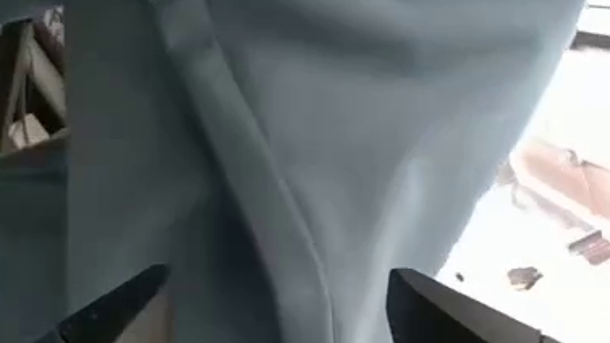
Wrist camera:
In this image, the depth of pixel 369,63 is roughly 13.3 cm.
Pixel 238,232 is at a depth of 12.2 cm.
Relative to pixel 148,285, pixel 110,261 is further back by 2.9 cm.
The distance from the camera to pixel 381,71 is 13.4 cm.
